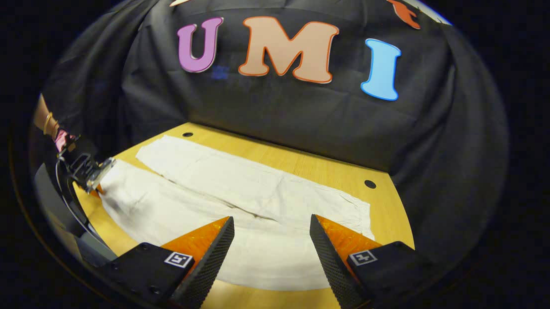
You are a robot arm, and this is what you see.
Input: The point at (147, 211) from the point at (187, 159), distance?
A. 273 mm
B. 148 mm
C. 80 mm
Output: A. 273 mm
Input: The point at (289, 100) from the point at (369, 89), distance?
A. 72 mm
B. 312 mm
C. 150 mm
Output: B. 312 mm
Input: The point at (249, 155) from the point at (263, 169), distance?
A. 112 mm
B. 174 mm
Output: A. 112 mm
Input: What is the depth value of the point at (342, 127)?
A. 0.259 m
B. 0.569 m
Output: B. 0.569 m
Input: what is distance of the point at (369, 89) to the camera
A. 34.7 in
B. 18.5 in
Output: B. 18.5 in
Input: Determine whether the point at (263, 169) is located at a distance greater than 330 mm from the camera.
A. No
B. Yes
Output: B. Yes
